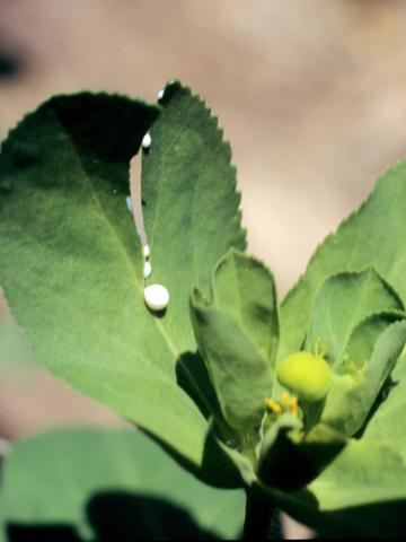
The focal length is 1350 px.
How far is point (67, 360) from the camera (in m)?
0.077
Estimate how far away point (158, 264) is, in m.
0.083
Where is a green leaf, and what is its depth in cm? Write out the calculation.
Position in the image: (238, 337)
Edges: (234, 251), (243, 434)
Size in pixels = sqrt((243 - 234)**2 + (434 - 251)**2) = 183 px
Actual size ~ 1.0 cm
Distance = focal length * actual size / size in pixels = 1350 * 1.0 / 183 = 7.4 cm
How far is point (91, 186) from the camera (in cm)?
7.9
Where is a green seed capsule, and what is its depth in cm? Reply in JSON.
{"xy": [306, 376], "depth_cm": 7.4}
